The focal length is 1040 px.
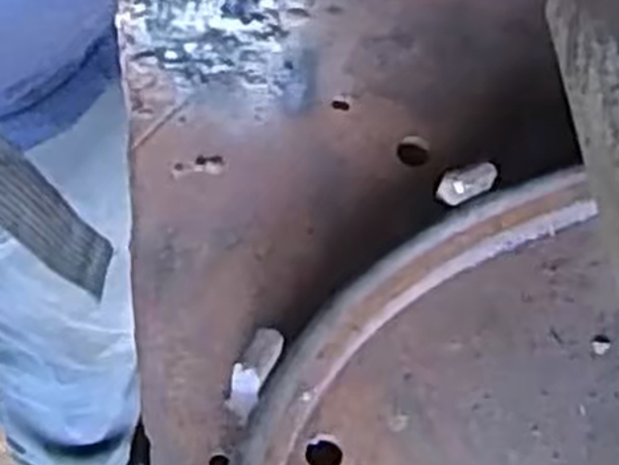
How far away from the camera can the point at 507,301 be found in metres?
0.233

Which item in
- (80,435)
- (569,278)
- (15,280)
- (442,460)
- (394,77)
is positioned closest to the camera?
(442,460)

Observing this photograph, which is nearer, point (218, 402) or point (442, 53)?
point (218, 402)

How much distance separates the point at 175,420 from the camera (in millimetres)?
211

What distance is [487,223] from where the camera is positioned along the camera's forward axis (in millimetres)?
229

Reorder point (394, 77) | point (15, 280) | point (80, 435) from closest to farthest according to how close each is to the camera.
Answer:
point (394, 77) → point (15, 280) → point (80, 435)

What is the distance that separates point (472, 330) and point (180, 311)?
0.064 meters

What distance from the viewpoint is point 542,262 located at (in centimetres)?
23.8

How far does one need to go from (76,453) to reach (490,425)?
0.753m

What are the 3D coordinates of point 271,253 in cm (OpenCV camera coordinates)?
(-0.8, 0.5, 23.2)

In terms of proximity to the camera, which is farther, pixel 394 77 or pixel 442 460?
pixel 394 77

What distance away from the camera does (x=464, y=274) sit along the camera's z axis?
0.768 ft

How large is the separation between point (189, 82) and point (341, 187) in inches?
1.77

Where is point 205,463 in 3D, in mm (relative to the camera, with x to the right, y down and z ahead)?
(-21, 47, 208)

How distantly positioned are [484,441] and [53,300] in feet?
1.386

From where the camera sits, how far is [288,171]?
244mm

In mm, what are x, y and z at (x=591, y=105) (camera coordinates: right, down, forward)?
(58, -26, 217)

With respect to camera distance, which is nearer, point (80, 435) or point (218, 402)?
point (218, 402)

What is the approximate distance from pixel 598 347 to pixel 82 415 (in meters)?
0.713

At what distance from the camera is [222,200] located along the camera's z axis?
23.8 cm

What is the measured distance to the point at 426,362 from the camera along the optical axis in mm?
223

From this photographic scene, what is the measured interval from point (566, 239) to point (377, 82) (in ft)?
0.195

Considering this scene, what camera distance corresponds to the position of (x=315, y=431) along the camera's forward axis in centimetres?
21.2
